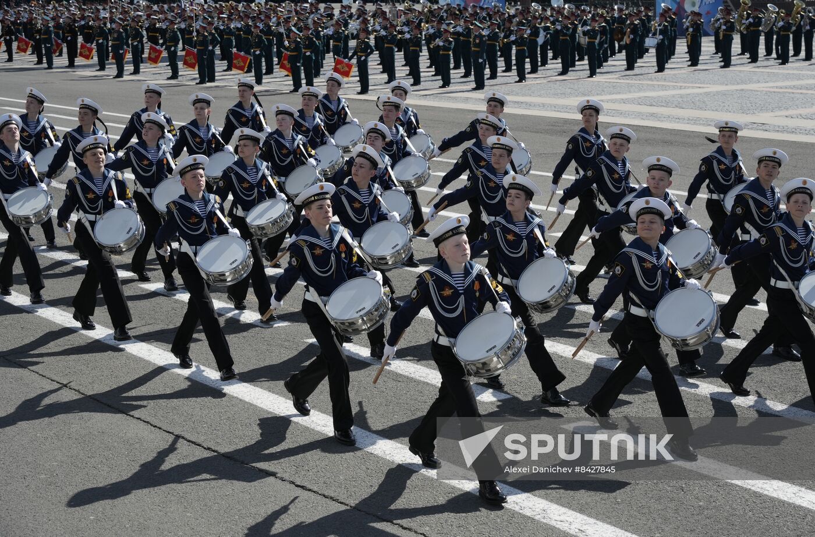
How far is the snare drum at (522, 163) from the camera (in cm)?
1389.1
